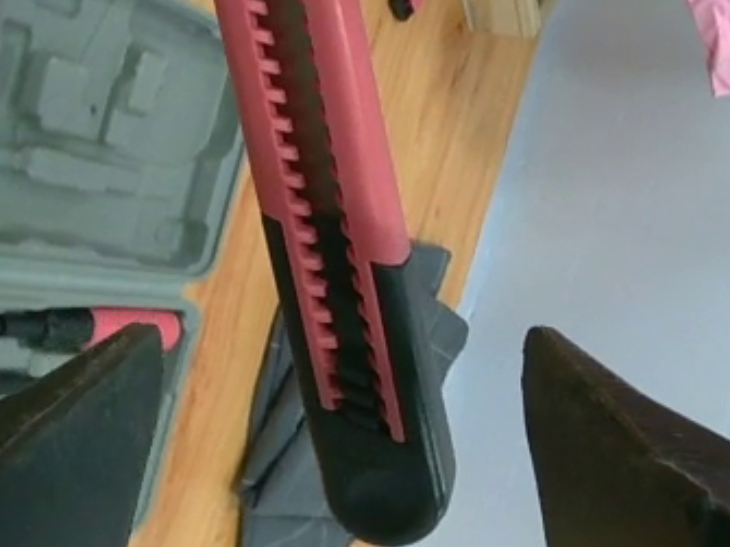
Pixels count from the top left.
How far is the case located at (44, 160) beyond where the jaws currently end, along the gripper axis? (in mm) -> 150
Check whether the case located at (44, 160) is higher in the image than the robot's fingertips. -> yes
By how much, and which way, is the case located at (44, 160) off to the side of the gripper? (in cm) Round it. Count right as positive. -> -12
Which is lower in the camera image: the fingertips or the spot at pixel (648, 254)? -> the fingertips
